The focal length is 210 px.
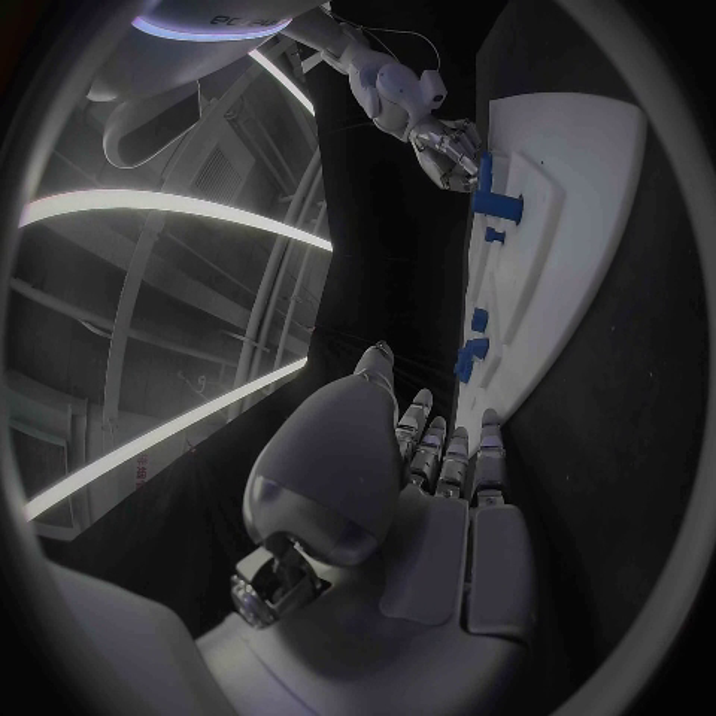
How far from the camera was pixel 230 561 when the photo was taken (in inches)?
19.51

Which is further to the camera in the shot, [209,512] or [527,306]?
[209,512]

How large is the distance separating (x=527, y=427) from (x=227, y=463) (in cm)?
110.4

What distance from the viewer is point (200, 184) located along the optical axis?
1.55 metres

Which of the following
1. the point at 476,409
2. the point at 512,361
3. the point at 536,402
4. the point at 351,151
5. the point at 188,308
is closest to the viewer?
the point at 536,402

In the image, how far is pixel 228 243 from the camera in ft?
6.64

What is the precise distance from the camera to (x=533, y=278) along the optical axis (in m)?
0.09

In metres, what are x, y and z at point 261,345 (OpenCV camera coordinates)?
(-1.230, -0.132, 2.332)

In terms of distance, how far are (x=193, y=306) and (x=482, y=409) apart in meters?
2.66

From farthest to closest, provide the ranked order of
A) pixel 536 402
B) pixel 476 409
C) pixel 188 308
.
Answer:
pixel 188 308
pixel 476 409
pixel 536 402

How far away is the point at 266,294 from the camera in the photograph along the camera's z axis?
2280 millimetres

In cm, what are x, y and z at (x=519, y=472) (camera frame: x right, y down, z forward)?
(9.5, 5.5, 9.3)

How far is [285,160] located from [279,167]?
0.16 metres

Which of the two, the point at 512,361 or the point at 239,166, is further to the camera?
the point at 239,166

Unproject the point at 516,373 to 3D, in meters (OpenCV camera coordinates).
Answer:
(0.107, 0.008, 0.115)

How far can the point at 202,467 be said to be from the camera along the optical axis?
0.72 metres

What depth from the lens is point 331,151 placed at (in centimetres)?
122.7

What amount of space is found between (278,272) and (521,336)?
2.66m

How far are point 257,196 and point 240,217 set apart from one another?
133.8cm

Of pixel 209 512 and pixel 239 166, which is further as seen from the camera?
pixel 239 166

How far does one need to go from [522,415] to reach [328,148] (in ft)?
5.76

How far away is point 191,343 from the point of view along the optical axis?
1.87 m

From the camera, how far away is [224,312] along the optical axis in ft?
7.10
